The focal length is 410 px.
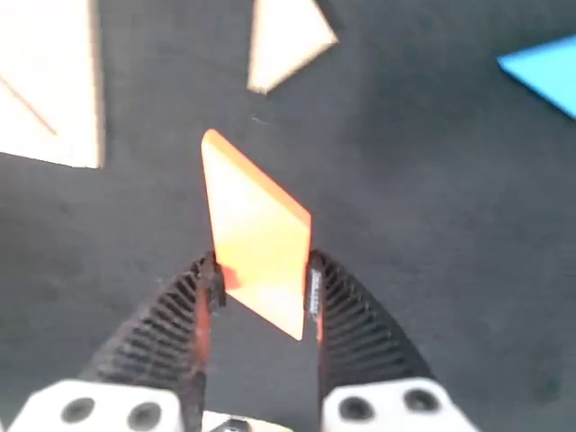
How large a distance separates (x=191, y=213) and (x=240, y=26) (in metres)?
0.09

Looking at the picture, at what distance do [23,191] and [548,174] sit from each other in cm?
24.4

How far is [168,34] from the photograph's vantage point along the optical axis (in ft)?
0.53

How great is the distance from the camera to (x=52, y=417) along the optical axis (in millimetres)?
73

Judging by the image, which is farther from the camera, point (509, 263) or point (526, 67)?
point (509, 263)

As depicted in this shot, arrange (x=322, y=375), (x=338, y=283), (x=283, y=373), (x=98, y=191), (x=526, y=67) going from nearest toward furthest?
(x=322, y=375) < (x=338, y=283) < (x=526, y=67) < (x=98, y=191) < (x=283, y=373)

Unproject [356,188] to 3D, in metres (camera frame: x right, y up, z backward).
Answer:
(0.034, 0.010, -0.190)

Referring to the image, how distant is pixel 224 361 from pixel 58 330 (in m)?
0.10

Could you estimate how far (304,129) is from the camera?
0.18m

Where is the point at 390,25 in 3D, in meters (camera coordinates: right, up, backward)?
(0.041, 0.070, -0.156)

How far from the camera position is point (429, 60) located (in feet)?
0.53

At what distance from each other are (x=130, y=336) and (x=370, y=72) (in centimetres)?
13.1

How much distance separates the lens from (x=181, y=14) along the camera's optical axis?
159 millimetres

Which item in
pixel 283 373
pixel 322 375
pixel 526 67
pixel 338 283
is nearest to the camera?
pixel 322 375

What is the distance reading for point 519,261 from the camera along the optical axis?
0.20m

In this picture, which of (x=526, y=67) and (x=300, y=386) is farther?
(x=300, y=386)

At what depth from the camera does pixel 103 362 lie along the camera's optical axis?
0.282 ft

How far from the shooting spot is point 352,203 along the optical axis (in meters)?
0.19

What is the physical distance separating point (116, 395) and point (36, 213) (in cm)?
15.9

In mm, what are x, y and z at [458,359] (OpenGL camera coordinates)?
(102, -87, -239)

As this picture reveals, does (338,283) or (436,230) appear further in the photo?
(436,230)

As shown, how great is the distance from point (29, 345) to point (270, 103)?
8.27 inches

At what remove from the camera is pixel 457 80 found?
165mm
